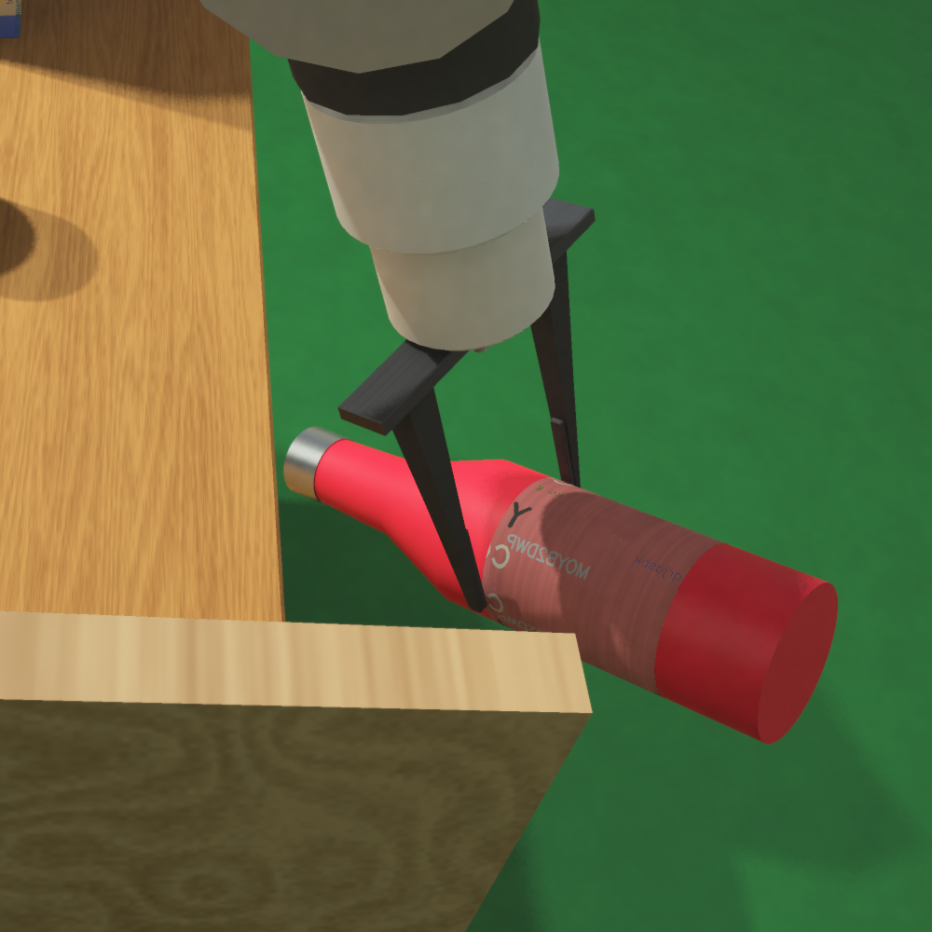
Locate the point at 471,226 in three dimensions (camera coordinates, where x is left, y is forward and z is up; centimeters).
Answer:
(-0.1, 42.0, 6.9)

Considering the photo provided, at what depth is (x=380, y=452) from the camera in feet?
1.978

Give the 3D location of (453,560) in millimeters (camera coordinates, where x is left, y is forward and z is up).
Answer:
(5, 525, -34)

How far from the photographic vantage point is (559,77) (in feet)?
7.254

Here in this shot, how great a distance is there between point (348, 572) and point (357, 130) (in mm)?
1096

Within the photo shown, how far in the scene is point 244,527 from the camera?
2.133 feet

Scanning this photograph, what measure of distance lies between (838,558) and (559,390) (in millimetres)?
1202

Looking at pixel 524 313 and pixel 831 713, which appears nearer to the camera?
pixel 524 313

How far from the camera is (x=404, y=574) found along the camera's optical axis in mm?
1492

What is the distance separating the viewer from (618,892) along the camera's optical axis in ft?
4.301

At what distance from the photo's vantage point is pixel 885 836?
1.427m

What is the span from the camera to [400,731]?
297 mm

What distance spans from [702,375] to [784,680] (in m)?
1.355

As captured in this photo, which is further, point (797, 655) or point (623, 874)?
point (623, 874)

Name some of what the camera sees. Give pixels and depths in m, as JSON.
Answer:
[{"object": "bottle", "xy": [601, 581], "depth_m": 0.515}]

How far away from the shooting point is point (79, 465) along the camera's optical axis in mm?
650

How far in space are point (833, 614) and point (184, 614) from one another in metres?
0.266

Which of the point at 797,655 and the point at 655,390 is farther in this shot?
the point at 655,390
